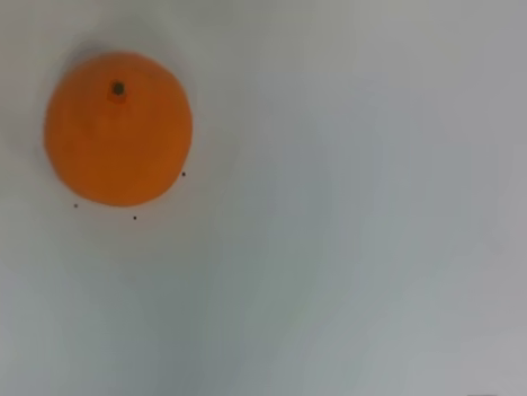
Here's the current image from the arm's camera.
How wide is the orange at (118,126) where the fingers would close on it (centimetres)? roughly 8.0 centimetres
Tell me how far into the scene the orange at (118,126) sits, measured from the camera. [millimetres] Depth: 332 millimetres.
